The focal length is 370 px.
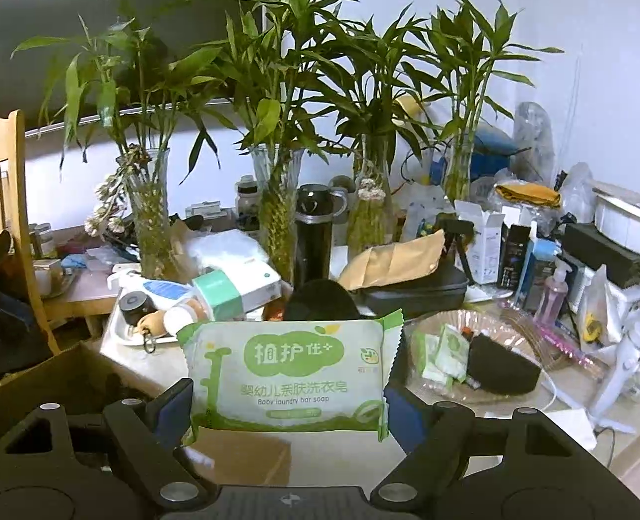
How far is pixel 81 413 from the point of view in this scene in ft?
1.088

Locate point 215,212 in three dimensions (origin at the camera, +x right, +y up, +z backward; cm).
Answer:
(-32.6, 15.5, -113.8)

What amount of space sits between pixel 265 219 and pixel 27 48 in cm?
58.2

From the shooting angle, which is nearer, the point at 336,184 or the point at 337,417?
the point at 337,417

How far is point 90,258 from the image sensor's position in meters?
0.910

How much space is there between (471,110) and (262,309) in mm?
676

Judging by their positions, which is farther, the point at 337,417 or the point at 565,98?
the point at 565,98

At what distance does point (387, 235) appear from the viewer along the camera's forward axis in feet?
2.864

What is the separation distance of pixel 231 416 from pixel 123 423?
0.044m

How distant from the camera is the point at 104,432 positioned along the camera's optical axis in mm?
71

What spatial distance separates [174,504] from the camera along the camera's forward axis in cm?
4.8

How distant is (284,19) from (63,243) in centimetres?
99.6

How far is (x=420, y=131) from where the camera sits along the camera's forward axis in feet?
2.748

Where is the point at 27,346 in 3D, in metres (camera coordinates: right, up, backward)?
(-0.608, -0.165, -0.587)

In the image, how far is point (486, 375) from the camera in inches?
20.11

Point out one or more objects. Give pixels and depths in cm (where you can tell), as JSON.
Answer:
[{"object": "glass dish", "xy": [518, 329]}, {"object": "box", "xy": [47, 389], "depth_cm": 29.2}]

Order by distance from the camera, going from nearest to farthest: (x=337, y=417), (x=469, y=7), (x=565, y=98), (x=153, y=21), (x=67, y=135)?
(x=337, y=417) < (x=67, y=135) < (x=469, y=7) < (x=153, y=21) < (x=565, y=98)

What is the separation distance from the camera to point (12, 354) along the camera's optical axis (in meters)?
0.542
